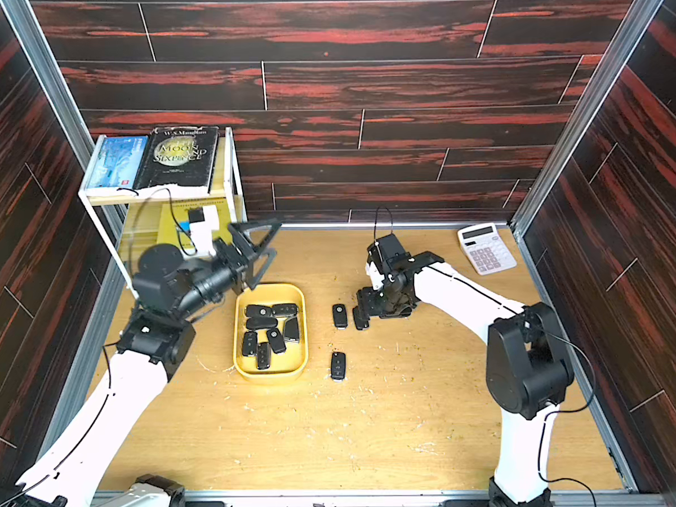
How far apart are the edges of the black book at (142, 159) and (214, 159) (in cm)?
15.3
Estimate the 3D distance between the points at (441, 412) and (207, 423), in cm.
50.0
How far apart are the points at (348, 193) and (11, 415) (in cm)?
92.7
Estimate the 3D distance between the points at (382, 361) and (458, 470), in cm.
26.3
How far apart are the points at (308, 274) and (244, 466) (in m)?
0.508
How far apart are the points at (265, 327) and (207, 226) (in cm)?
41.2
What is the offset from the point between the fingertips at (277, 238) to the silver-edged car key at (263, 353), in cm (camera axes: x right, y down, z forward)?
-4.9, 24.5, 28.5
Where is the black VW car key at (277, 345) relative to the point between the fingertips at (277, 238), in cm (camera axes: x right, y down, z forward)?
-1.8, 23.1, 30.5
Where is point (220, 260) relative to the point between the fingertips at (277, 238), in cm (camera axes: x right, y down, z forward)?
-8.1, 3.8, -5.6
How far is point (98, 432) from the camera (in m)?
0.449
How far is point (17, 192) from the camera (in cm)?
80.9
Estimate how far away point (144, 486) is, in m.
0.646
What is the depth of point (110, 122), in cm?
98.6
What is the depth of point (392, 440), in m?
0.856
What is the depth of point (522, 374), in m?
0.524
